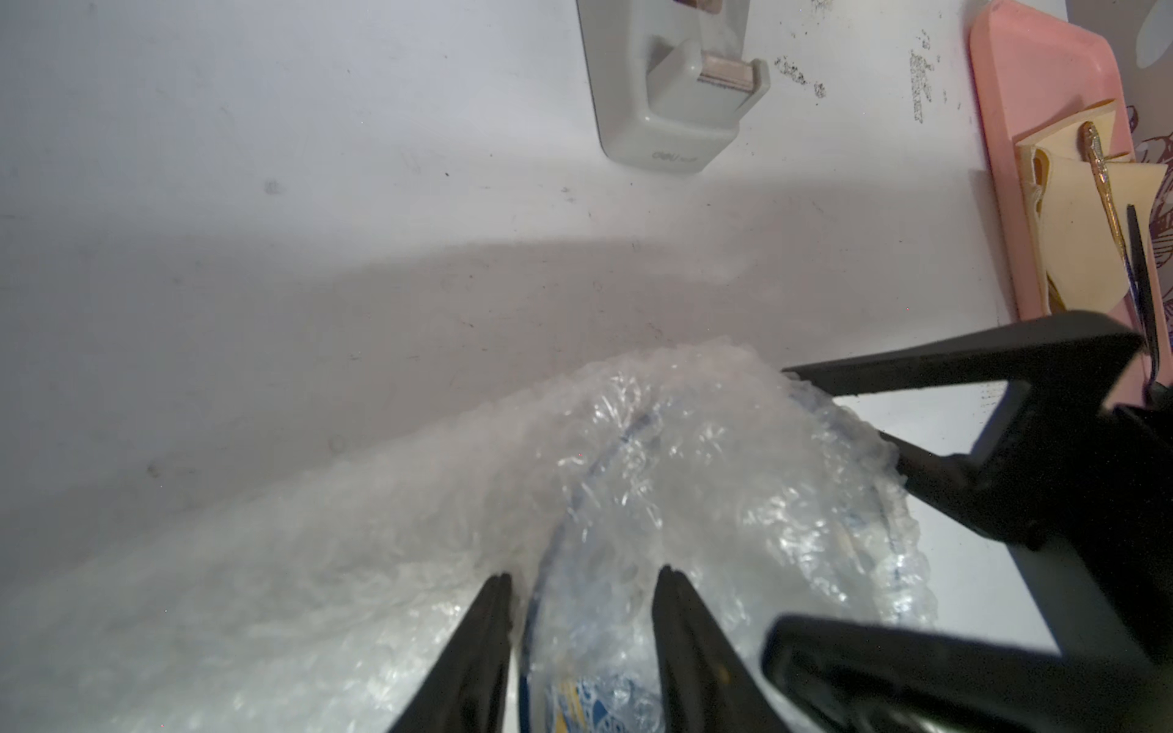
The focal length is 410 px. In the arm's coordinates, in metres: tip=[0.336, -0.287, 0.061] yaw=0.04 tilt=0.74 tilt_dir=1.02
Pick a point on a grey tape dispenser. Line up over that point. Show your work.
Grey tape dispenser: at (666, 109)
Spot straight below the gripper: (523, 539)
Offset right in the picture ≈ 0.036 m
Offset up in the picture ≈ 0.133 m
Picture right, in the arm's axes = (cos(yaw), sin(yaw)) = (cos(0.04), sin(0.04)) = (0.999, 0.040)
Picture up, in the arm's axes = (-sin(yaw), cos(yaw)) = (-0.040, 0.999)
Move = offset right × picture right + offset up × picture up = 0.036 × (0.999, 0.040) + 0.133 × (-0.040, 0.999) = (0.031, 0.134) m
New position = tip + move = (0.336, -0.287) + (0.031, 0.134) = (0.367, -0.153) m
Length of the move = √(0.031² + 0.134²) = 0.138 m
Lined up before moving (within 0.02 m)? 0.138 ≥ 0.02, so no
